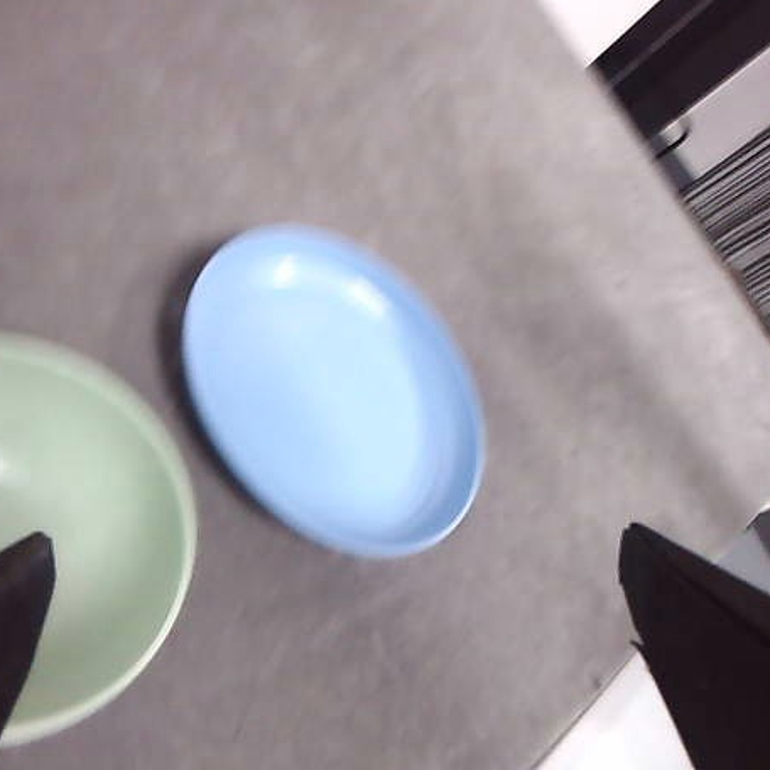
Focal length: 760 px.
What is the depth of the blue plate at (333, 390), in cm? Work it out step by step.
Actual size ≈ 19.7 cm
Edges: (216, 254), (450, 530)
Apparent size = √((450 − 216)² + (530 − 254)²) = 362 px
Depth = focal length × actual size ÷ apparent size = 760 × 19.7 ÷ 362 = 41.4 cm
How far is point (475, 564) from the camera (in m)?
0.46
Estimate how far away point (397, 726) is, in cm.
37.1
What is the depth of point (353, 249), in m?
0.53
